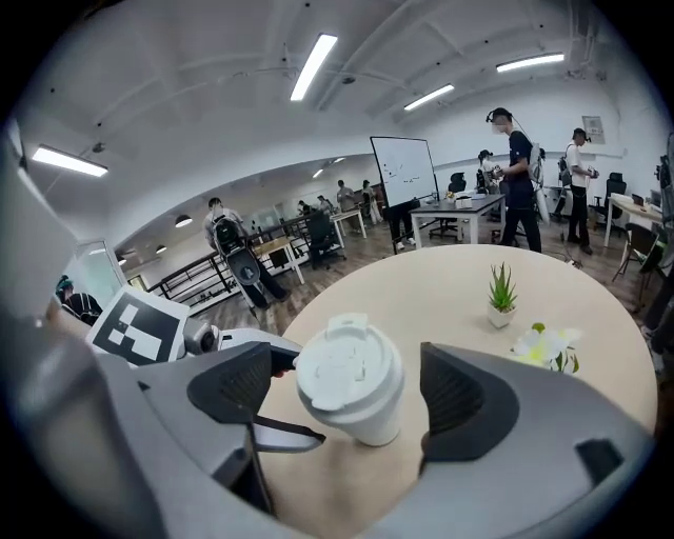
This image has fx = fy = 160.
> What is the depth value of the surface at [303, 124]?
roughly 2.68 m
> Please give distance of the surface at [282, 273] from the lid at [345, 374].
roughly 3.42 m
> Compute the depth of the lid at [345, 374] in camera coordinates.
roughly 0.09 m
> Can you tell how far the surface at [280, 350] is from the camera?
roughly 0.16 m
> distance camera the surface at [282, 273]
roughly 3.28 m
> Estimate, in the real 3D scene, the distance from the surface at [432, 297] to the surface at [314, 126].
roughly 4.02 m
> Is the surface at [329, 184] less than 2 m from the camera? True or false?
false
